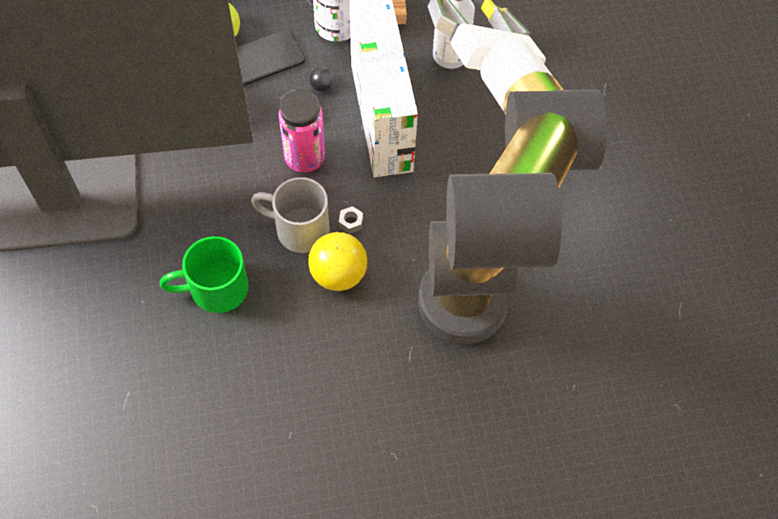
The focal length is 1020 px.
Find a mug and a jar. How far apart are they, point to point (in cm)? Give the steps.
Mug: at (211, 272), depth ≈ 145.3 cm
Jar: at (301, 130), depth ≈ 143.4 cm
Difference across the image ≈ 23.7 cm
Depth difference = 145.3 - 143.4 = 1.9 cm
Straight-line distance = √(difference across the image² + depth difference²) = √(23.7² + 1.9²) = 23.8 cm
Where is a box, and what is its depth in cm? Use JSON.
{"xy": [382, 87], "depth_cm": 142.4}
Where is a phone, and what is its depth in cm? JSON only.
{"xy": [269, 56], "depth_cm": 162.4}
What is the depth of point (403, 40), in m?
1.654
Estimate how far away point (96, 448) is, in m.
1.337
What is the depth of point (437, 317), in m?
1.393
